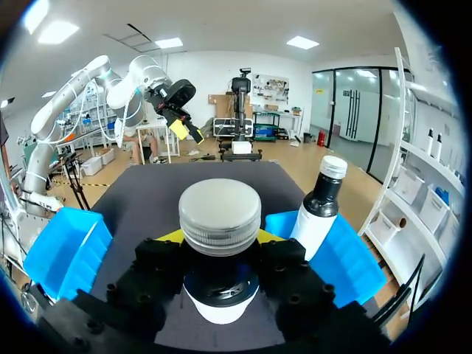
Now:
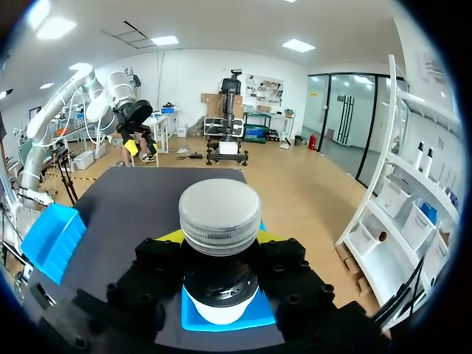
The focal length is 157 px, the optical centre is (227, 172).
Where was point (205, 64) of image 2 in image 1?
[210, 65]
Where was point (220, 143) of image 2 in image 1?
[233, 143]
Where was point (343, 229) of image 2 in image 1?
[363, 220]
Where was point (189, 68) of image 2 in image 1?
[194, 70]
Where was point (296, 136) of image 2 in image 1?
[305, 134]
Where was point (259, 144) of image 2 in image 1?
[269, 143]
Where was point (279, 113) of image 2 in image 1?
[286, 111]
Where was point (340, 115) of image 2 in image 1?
[347, 110]
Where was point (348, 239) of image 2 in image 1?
[369, 229]
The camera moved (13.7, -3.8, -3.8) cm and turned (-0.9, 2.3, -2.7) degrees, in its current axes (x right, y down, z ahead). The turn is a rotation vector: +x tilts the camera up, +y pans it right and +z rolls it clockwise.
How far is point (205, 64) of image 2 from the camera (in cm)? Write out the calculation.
Match in image 1: (210, 65)
Lens distortion: too large to triangulate
Depth: about 349.2 cm
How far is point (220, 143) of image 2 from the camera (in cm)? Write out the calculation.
Match in image 1: (233, 143)
Lens distortion: small
Without the rotation = (233, 143) rotated by (0.9, -2.3, 2.7) degrees = (228, 141)
Disparity in x = 228 - 220 = 8 px, too small to triangulate
Depth: about 253.9 cm
